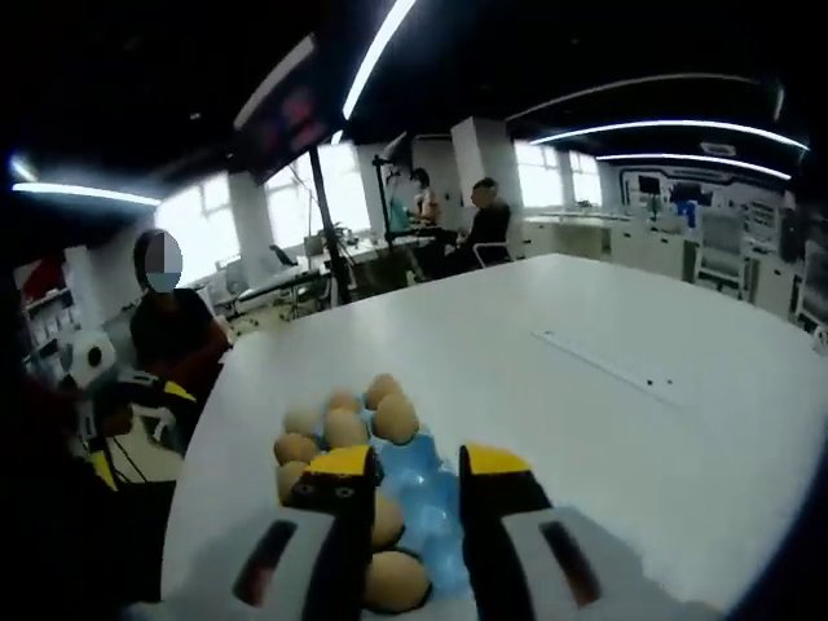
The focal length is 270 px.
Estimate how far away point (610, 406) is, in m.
0.241
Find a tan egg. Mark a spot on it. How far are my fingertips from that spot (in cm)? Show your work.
Where the fingertips would meet: pixel (440, 430), depth: about 12.8 cm
Tan egg: pixel (395, 419), depth: about 22.7 cm
Forward = object depth - fingertip depth = 22.7 - 12.8 = 9.9 cm
Right of the fingertips: about -3.1 cm
Down from the fingertips: about 3.3 cm
Distance = sqrt(forward^2 + right^2 + down^2) = sqrt(9.9^2 + (-3.1)^2 + 3.3^2) = 10.9 cm
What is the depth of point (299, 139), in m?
0.644
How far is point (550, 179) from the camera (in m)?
4.961
